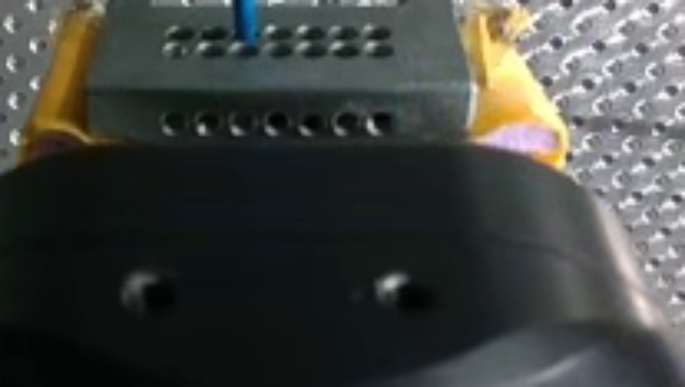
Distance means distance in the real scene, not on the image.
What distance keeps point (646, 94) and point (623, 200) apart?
61 mm

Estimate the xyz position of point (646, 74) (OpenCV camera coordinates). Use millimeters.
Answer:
(144, -57, 486)

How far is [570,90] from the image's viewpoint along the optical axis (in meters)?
0.49

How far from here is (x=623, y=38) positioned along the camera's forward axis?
0.47 meters

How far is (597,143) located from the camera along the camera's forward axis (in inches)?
19.89

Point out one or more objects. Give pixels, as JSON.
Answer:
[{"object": "connector", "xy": [276, 57]}]

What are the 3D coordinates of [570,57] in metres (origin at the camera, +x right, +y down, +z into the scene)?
(0.107, -0.064, 0.478)

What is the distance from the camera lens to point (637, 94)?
1.608 ft

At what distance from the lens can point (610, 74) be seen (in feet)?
1.59

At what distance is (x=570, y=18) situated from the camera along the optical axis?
465 mm

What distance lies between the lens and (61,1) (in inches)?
17.22

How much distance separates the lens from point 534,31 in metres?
0.47
